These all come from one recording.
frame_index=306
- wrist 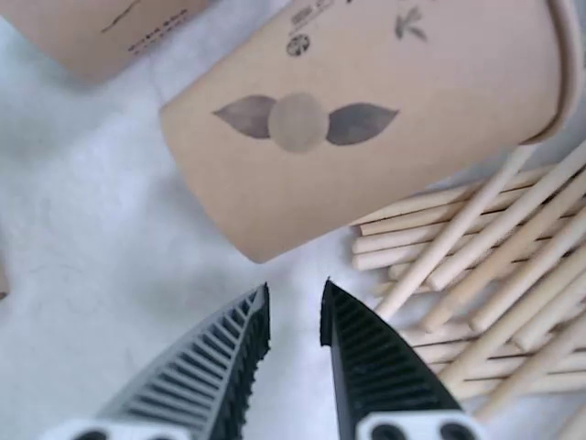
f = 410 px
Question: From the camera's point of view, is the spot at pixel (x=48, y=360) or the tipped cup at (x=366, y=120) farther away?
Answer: spot at pixel (x=48, y=360)

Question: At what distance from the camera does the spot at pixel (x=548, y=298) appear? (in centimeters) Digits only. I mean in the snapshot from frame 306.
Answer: 13.3

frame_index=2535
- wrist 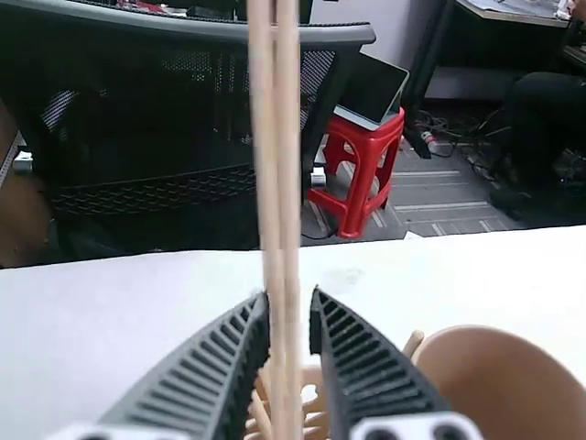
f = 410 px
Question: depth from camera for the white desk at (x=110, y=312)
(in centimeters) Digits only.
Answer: 36.4

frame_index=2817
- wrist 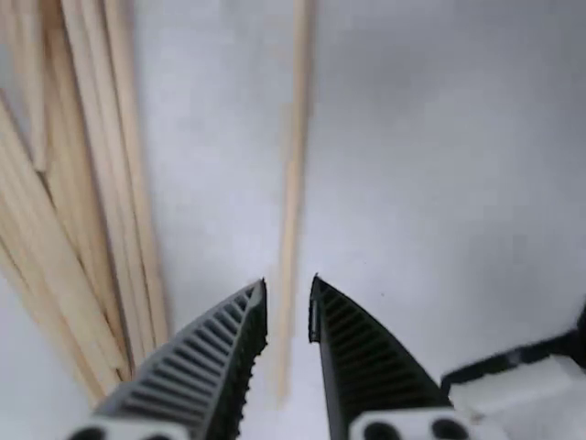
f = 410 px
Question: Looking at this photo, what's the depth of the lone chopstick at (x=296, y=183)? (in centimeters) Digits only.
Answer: 14.8

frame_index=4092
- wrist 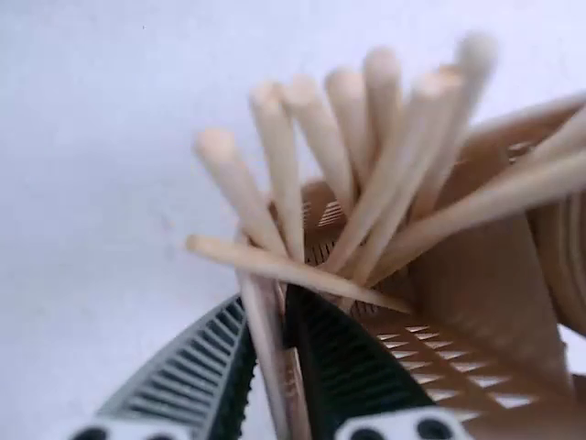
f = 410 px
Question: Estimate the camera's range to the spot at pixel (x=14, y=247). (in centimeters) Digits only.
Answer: 23.7

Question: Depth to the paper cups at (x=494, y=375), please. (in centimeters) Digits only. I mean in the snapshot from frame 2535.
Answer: 19.6

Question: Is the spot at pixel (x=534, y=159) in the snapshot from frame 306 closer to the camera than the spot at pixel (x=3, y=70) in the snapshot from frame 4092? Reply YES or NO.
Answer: YES

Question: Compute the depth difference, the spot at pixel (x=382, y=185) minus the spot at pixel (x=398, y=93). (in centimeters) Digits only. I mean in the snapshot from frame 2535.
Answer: 28.0

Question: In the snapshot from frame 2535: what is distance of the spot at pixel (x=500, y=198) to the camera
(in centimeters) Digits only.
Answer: 171.5

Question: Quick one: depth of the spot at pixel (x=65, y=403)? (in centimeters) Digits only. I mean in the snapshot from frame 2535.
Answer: 30.5

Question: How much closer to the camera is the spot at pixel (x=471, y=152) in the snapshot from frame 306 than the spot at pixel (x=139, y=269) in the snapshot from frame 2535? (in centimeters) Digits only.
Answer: 29.9

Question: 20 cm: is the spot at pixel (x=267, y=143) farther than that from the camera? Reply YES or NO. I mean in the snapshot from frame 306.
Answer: NO

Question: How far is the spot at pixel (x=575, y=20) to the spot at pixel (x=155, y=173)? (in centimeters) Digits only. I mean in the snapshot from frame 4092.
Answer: 27.6

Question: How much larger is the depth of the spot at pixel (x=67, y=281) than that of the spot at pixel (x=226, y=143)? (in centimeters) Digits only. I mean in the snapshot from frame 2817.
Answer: 2.3

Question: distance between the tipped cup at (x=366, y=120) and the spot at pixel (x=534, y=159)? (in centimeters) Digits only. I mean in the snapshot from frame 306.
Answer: 8.0

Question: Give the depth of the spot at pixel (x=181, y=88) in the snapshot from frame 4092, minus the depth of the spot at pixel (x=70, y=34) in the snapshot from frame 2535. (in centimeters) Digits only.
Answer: -15.4

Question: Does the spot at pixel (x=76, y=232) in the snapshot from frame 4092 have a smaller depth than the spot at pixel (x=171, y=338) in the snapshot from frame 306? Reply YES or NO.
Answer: NO

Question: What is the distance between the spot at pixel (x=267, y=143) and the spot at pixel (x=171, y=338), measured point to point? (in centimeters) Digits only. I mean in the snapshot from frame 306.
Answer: 7.9

